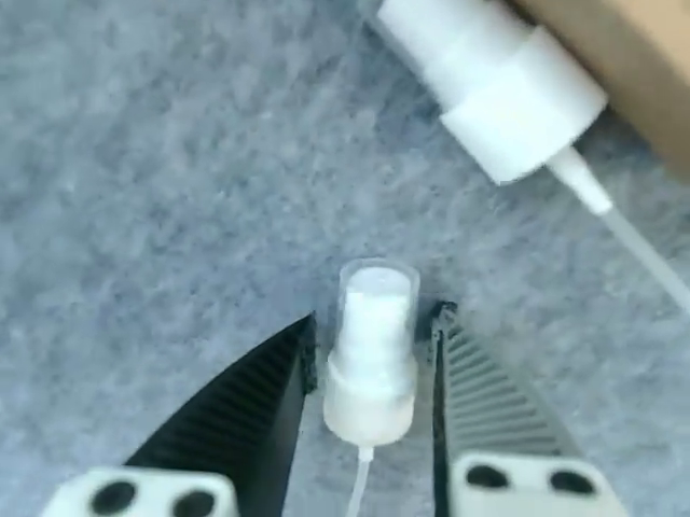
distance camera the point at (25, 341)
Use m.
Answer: roughly 0.13 m
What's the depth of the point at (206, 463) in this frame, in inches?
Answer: roughly 3 in
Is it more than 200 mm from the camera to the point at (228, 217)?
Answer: no
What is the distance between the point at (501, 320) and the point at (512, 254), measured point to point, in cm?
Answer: roughly 2 cm
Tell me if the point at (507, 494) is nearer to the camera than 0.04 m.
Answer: no
